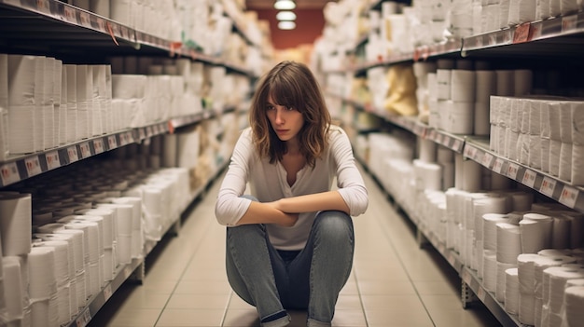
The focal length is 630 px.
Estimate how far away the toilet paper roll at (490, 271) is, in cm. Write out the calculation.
Edge pixels: (490, 254), (489, 291)
Real size ≈ 14.9 cm
Size in pixels = √((490 − 489)² + (291 − 254)²) = 37 px
Depth = focal length × real size / size in pixels = 630 × 14.9 / 37 = 253.7 cm
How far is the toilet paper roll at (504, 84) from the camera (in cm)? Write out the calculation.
Edge pixels: (505, 69), (505, 96)
Real size ≈ 12.8 cm
Size in pixels = 96 − 69 = 27 px
Depth = focal length × real size / size in pixels = 630 × 12.8 / 27 = 298.7 cm
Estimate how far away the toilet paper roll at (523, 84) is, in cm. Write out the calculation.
Edge pixels: (522, 69), (522, 96)
Real size ≈ 12.8 cm
Size in pixels = 96 − 69 = 27 px
Depth = focal length × real size / size in pixels = 630 × 12.8 / 27 = 298.7 cm
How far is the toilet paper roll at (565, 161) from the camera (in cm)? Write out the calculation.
Edge pixels: (566, 143), (563, 180)
Real size ≈ 11.4 cm
Size in pixels = √((566 − 563)² + (180 − 143)²) = 37 px
Depth = focal length × real size / size in pixels = 630 × 11.4 / 37 = 194.1 cm
